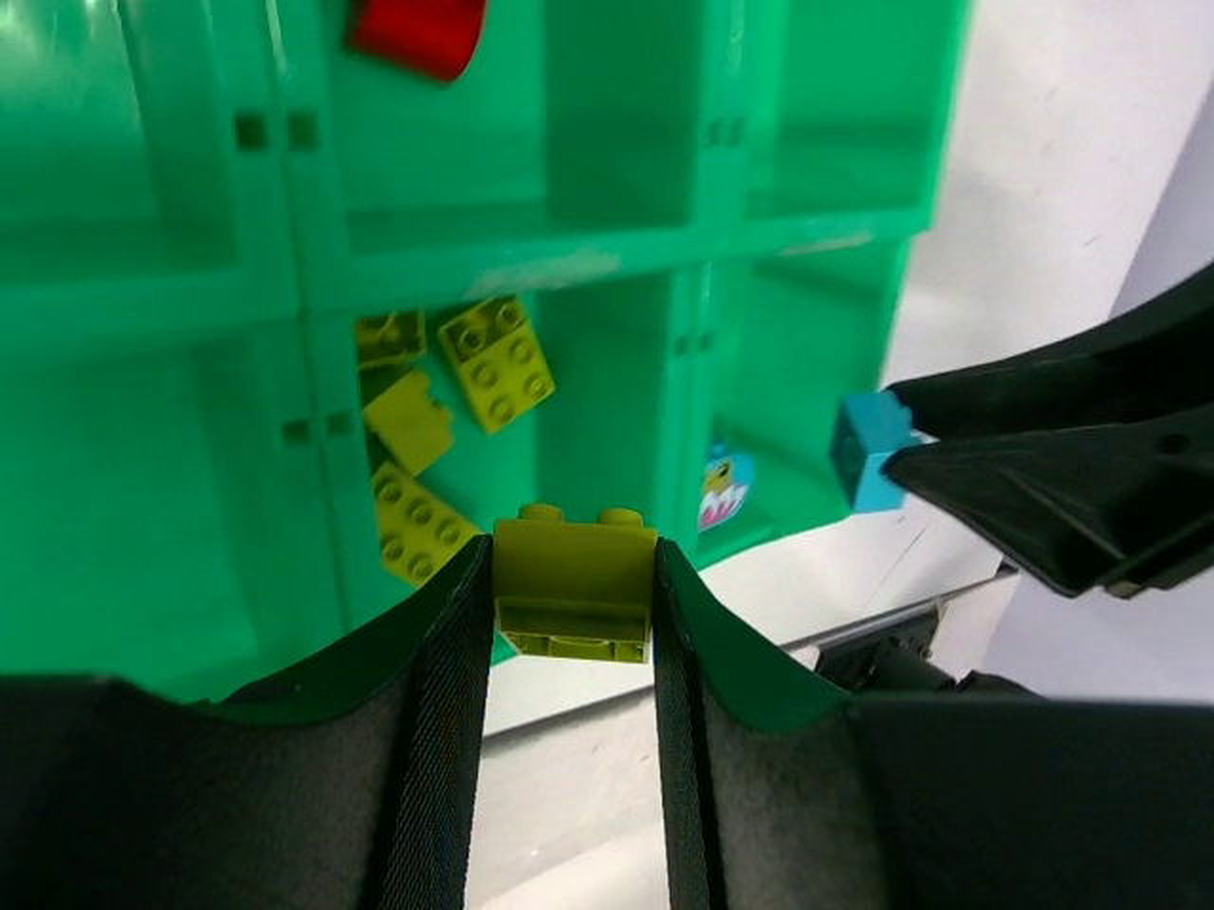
Prompt: If the light blue lego seen at (x=875, y=427) were stacked directly on top of the small yellow-green studded plastic brick seen at (x=403, y=416), which way would the light blue lego seen at (x=875, y=427) have to shift sideways in the image: left or right?
Response: left

Prompt: Measuring in pixels up from the bottom edge of the photo, is the light blue lego seen at (x=875, y=427) at a greater height than the yellow-green lego seen at (x=571, y=582)?
Response: yes

Prompt: With pixel columns counted from the left edge, is the small yellow-green studded plastic brick seen at (x=403, y=416)'s column minus the centre column negative or positive?
Response: negative

Prompt: Swinging the camera left or right would put the light blue lego seen at (x=875, y=427) closer to the centre of view. Which is it?
Response: right

